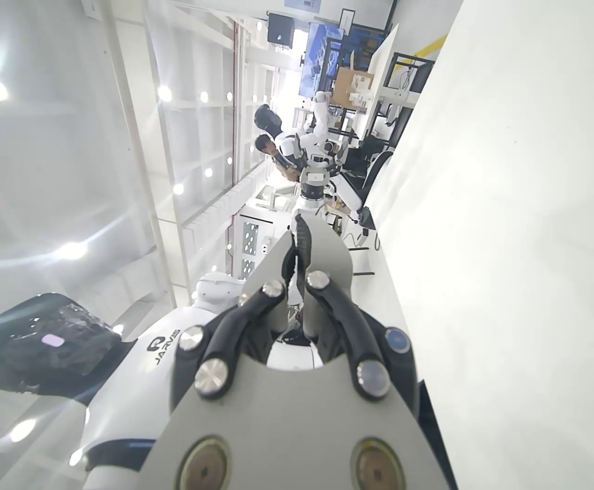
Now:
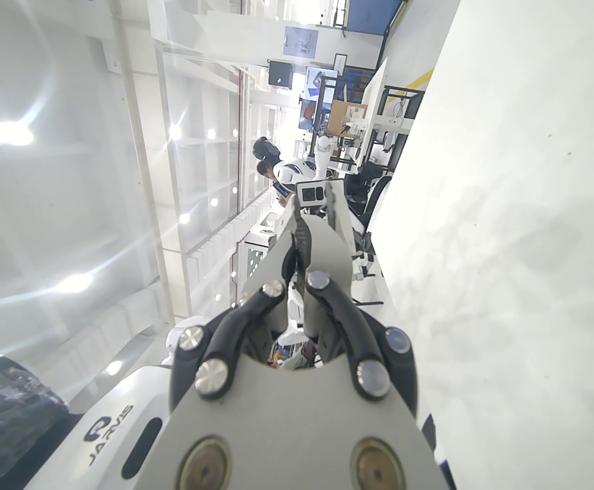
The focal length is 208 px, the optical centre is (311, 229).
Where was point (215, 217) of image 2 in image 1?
[210, 188]
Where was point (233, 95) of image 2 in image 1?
[227, 52]
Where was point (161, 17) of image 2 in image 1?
out of view
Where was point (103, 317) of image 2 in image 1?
[102, 283]
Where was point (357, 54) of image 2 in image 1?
[365, 11]
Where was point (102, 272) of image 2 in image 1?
[98, 241]
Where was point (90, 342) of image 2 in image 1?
[92, 306]
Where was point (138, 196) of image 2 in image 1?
[129, 163]
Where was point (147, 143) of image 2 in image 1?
[136, 105]
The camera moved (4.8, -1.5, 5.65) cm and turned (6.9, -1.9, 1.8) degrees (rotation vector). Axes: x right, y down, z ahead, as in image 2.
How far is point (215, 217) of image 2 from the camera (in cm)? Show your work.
Same point in image 1: (210, 188)
Lens distortion: small
Without the rotation = (210, 188) rotated by (-6.9, 1.9, -1.8) degrees = (219, 217)
Parallax in x = 219 - 215 = 4 px, too small to triangulate
Depth ≈ 449.1 cm
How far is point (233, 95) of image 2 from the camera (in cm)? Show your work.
Same point in image 1: (227, 52)
Lens distortion: small
Without the rotation = (227, 52) rotated by (-6.9, 1.9, -1.8) degrees = (237, 95)
Parallax in x = 237 - 233 = 4 px, too small to triangulate
Depth ≈ 435.3 cm
